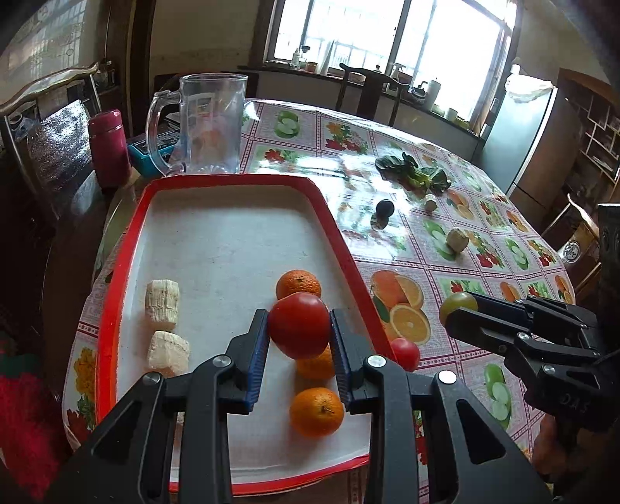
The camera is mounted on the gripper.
The red tomato at (298, 321) — how wide is it in reality? (Unit: centimetres) 3.0cm
